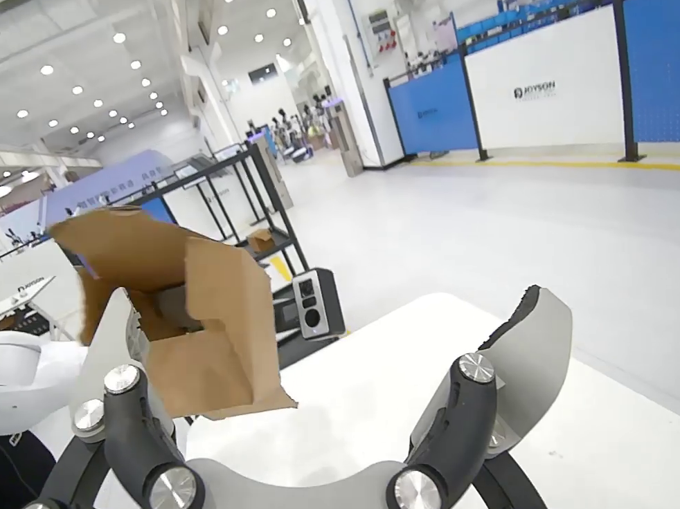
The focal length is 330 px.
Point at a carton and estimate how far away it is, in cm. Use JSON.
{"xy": [212, 340], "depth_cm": 16.7}
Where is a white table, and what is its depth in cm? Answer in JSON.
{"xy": [613, 409], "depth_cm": 35.9}
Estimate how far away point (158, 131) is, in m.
5.617
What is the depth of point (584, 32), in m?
2.066
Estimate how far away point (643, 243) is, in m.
1.466
